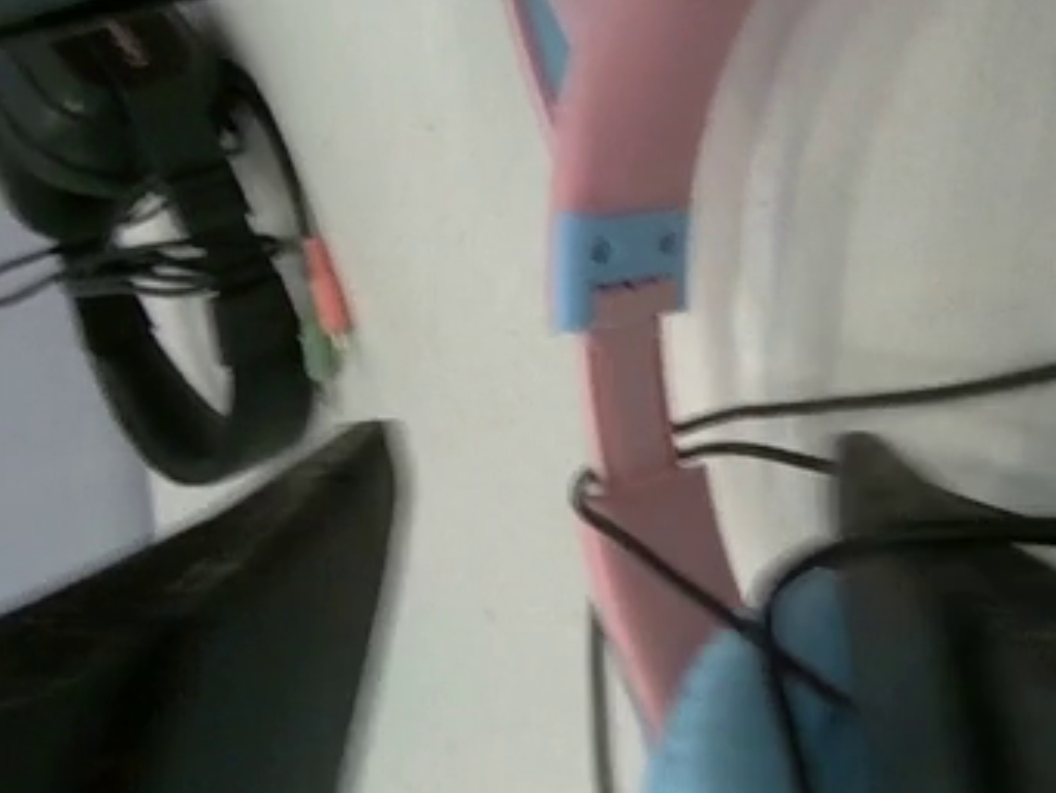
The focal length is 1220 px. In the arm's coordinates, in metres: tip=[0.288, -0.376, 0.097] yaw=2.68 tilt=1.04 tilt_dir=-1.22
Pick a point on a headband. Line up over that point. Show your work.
Headband: at (651, 345)
Where the gripper would land: (1007, 346)
Offset right in the picture ≈ -0.055 m
Offset up in the picture ≈ -0.007 m
Picture right, in the arm's axes = (cos(yaw), sin(yaw)) = (cos(2.68), sin(2.68)) = (-0.895, 0.445)
Picture up, in the arm's axes = (-sin(yaw), cos(yaw)) = (-0.445, -0.895)
Move = offset right · picture right + offset up · picture up = -0.055 · (-0.895, 0.445) + (-0.007) · (-0.445, -0.895) = (0.052, -0.018) m
New position = tip + move = (0.288, -0.376) + (0.052, -0.018) = (0.340, -0.394) m
Length of the move = √(0.052² + (-0.018)²) = 0.055 m
Already lined up (within 0.02 m)? 0.055 ≥ 0.02, so no
